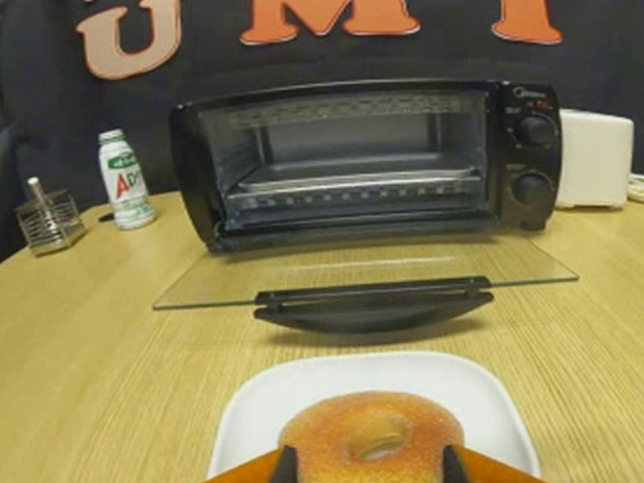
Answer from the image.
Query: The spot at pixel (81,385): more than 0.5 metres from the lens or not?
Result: no
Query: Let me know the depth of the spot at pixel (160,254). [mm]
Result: 476 millimetres
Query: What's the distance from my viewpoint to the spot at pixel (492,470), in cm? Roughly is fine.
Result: 11 centimetres
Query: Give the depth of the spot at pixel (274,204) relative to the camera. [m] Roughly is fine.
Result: 0.42 metres
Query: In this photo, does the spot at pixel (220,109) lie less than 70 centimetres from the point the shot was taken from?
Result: yes
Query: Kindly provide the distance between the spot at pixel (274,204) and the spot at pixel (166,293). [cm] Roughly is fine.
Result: 14 centimetres
